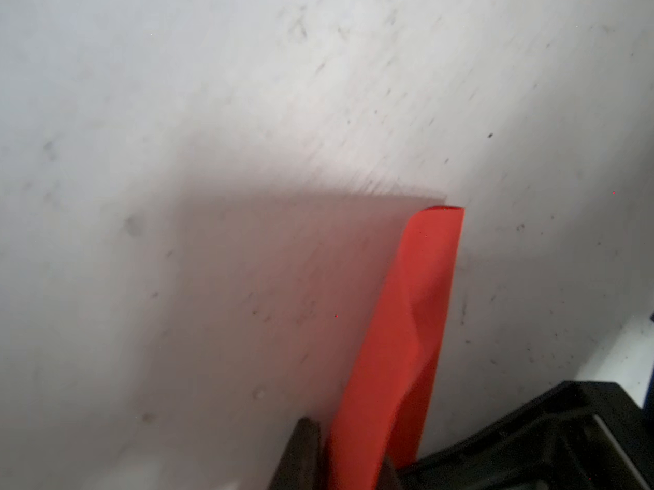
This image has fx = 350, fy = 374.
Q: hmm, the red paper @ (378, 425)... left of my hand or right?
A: right
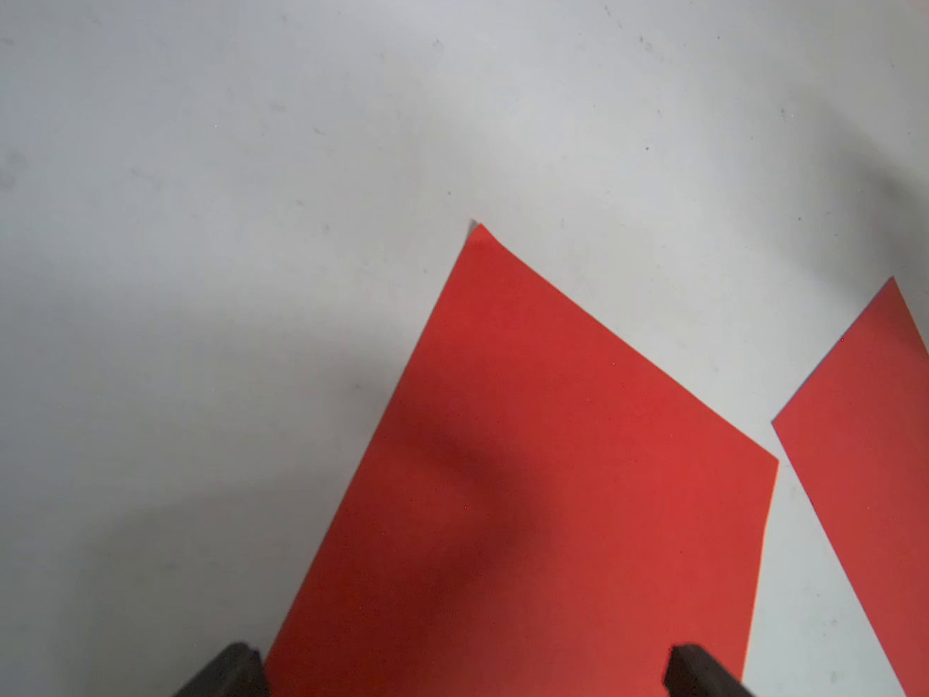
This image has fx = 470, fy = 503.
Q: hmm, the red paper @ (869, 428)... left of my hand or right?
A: right
